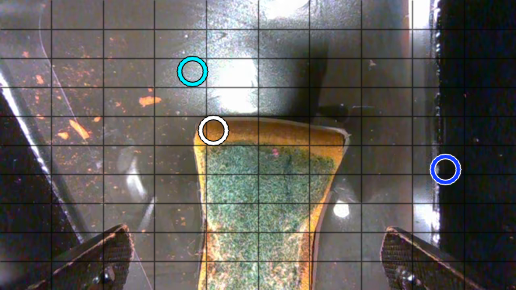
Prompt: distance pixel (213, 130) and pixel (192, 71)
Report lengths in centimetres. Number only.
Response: 2.6

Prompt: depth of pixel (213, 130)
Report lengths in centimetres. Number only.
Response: 10.2

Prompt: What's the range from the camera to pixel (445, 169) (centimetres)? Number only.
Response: 10.0

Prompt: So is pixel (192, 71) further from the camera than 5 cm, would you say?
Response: Yes

